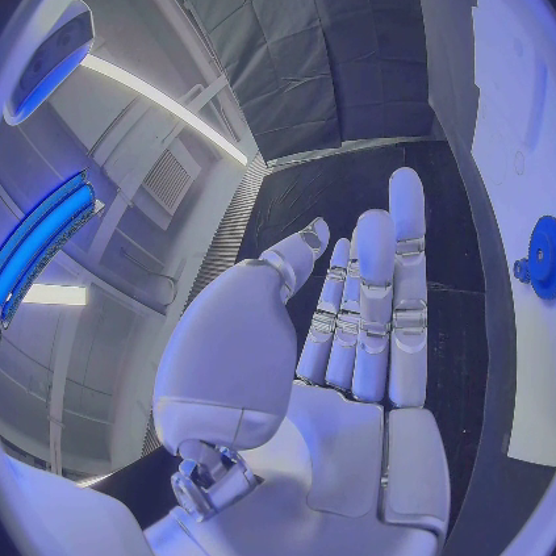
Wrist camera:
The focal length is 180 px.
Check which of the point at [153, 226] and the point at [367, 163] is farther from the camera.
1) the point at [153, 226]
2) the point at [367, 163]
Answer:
1) the point at [153, 226]
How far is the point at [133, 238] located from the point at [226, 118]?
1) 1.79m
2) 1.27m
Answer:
1) 1.79m
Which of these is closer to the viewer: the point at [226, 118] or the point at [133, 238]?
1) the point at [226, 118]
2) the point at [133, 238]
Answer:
2) the point at [133, 238]
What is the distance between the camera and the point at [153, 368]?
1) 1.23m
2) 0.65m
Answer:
1) 1.23m
